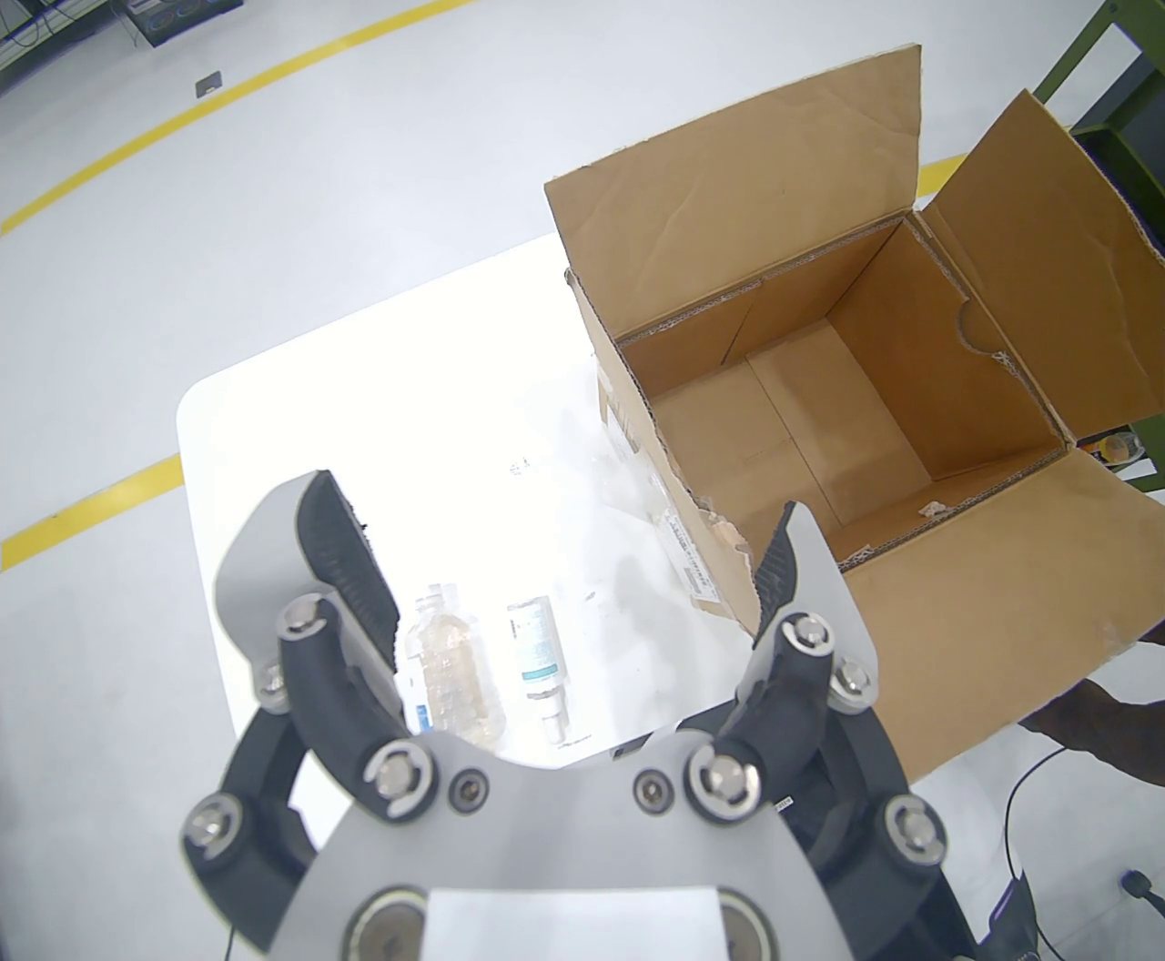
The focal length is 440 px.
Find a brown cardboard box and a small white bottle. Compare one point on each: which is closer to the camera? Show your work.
Brown cardboard box: pixel (790, 335), depth ≈ 50.0 cm
Small white bottle: pixel (531, 619), depth ≈ 43.9 cm
Depths: 43.9 < 50.0
Closer: small white bottle
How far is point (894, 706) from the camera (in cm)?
23.8
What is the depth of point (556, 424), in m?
0.515
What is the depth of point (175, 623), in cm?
113.3
